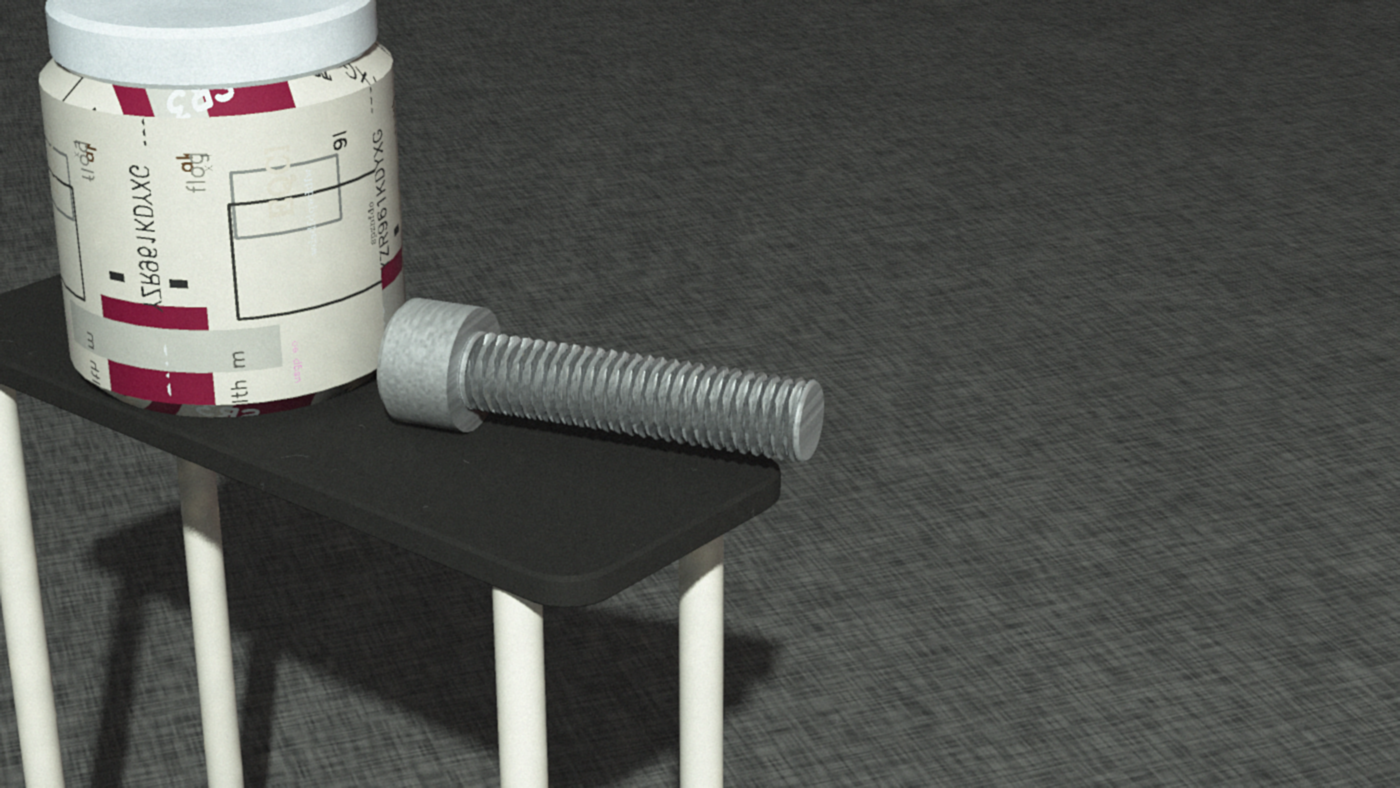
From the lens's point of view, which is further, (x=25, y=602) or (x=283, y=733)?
(x=283, y=733)

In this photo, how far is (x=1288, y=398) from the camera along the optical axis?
3.882ft

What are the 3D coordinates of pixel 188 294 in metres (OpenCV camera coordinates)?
(-0.124, -0.024, 0.586)

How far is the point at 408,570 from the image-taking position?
1.02 meters

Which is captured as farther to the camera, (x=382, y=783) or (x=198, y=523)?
(x=382, y=783)

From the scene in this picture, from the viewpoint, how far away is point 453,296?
4.307 feet

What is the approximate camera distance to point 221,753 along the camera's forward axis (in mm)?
762

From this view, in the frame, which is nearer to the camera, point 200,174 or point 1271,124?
point 200,174

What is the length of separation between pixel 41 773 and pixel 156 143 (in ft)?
0.74

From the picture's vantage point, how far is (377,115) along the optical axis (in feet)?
1.97

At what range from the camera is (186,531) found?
0.73m

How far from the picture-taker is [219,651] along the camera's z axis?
748 mm

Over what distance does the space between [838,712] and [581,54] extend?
93.3 cm

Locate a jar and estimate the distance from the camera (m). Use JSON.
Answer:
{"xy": [223, 198], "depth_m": 0.577}

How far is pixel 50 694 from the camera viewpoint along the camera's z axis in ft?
2.29

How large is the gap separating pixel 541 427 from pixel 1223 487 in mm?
565

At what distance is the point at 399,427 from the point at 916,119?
1.05 meters

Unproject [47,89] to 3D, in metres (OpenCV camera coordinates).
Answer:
(-0.159, -0.074, 0.589)
